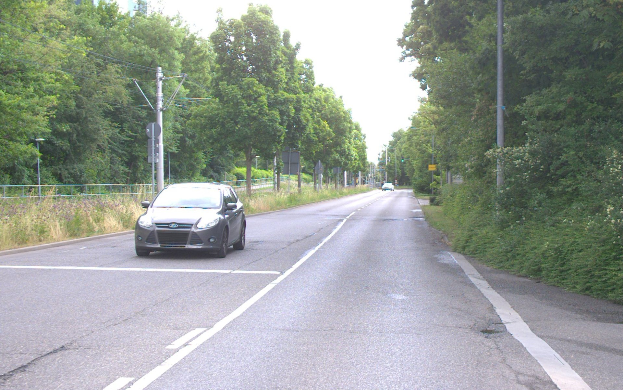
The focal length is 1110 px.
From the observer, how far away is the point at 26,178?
7056 centimetres

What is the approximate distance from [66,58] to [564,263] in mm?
49983

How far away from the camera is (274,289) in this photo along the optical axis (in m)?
16.2

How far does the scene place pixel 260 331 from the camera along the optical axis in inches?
456

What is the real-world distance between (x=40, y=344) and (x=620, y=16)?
39.9 feet

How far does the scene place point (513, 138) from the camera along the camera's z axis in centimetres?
2483

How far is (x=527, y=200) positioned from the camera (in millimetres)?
21181

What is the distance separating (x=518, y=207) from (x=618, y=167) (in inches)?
208

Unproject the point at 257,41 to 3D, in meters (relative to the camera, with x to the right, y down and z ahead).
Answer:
(-2.72, -7.69, 57.59)

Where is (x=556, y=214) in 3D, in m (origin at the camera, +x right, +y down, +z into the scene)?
(4.27, 0.41, 19.16)

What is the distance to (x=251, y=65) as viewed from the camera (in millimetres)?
57358

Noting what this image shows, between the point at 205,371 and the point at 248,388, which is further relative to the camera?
the point at 205,371

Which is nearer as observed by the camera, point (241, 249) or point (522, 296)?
point (522, 296)

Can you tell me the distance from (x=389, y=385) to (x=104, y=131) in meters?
66.1

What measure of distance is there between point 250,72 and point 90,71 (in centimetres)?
1990

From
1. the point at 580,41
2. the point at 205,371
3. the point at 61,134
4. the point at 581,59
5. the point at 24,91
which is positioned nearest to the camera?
the point at 205,371

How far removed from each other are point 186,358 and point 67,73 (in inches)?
2331

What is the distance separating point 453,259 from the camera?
23.7 meters

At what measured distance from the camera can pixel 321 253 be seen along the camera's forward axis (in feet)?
79.9

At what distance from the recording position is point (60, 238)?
26458 millimetres

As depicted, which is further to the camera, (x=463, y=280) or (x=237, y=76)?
(x=237, y=76)

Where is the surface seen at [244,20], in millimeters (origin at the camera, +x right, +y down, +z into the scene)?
(-3463, -9010, 59245)

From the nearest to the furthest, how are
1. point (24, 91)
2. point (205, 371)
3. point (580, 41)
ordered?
point (205, 371) < point (580, 41) < point (24, 91)
